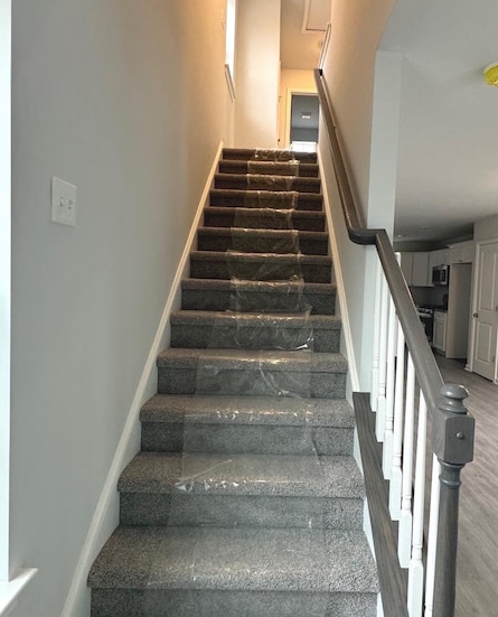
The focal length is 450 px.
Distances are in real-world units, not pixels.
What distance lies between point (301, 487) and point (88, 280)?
1031 millimetres

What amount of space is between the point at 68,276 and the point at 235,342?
1233 mm

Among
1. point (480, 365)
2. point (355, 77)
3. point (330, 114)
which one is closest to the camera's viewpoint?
point (355, 77)

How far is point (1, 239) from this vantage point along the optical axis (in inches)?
40.3

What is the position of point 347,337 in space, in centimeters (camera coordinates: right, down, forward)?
(50, 15, 224)

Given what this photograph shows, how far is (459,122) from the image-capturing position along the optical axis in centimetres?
278

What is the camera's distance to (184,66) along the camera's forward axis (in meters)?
2.75

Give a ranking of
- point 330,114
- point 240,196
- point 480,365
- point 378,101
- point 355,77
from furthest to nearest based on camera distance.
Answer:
1. point 480,365
2. point 240,196
3. point 330,114
4. point 355,77
5. point 378,101

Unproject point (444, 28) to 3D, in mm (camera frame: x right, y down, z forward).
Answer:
(763, -1083, 1744)

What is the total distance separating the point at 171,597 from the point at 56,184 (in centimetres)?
126

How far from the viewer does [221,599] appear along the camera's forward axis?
1387 mm

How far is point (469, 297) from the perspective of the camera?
7848mm

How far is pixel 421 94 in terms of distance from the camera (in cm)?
239

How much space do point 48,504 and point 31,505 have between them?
9cm

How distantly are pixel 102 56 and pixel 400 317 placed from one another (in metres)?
1.26

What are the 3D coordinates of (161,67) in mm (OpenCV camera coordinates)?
(-409, -1144, 2244)

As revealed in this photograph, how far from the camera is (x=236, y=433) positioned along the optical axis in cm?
189

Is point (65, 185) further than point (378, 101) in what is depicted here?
No

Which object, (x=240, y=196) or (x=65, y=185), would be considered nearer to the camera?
(x=65, y=185)

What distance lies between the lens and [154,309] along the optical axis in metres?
2.22

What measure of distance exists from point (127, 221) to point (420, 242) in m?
9.08

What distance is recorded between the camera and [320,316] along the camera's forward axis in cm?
257
